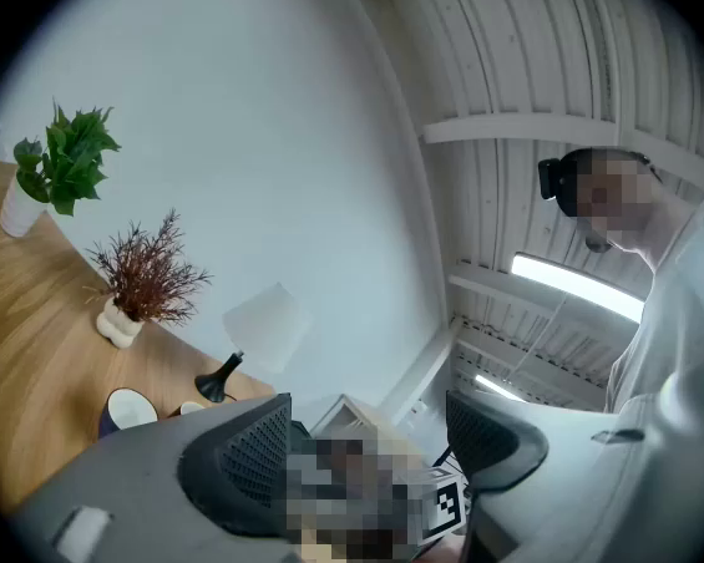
(1) Does the point at (338, 191) lie beyond 200 centimetres of the camera? Return a boolean.
Solution: False
(2) Estimate how far from the lens the point at (315, 374) is. [cm] Round it. Don't use digits.
Solution: One hundred forty-five centimetres.
(3) If I'm looking through this camera, how far away is the point at (340, 138)? [cm] Round it. Don't use digits.
Solution: One hundred seven centimetres.
(4) For this image, is the point at (370, 402) less than 97 centimetres away from the camera? Return a boolean.
Solution: False
(5) Need the camera-distance difference: the point at (444, 290) minus the point at (332, 312). [cm] Round it. Don't use digits.
Solution: Seventy-four centimetres.
